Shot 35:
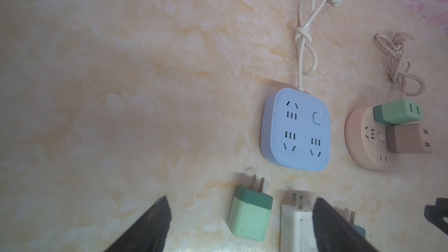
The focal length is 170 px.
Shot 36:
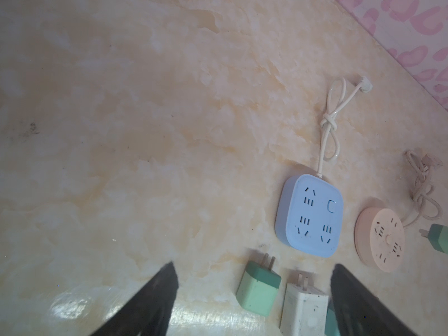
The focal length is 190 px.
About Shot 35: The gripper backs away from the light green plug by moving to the left.
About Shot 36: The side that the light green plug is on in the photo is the right.
